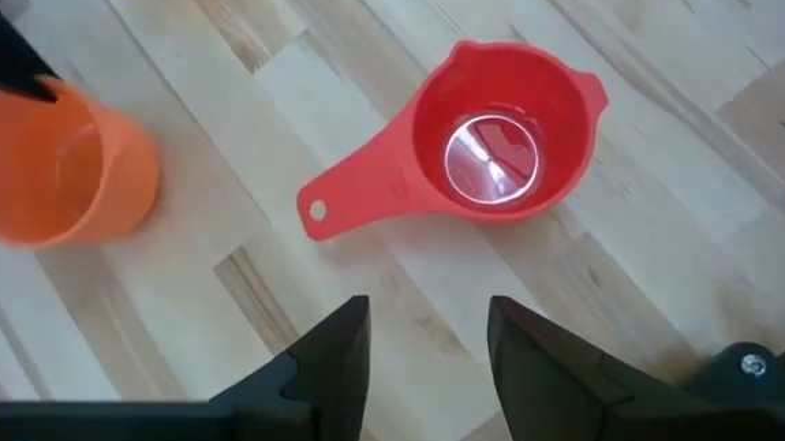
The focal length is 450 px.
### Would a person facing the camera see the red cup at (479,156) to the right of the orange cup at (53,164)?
no

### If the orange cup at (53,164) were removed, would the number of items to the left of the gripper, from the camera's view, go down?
yes

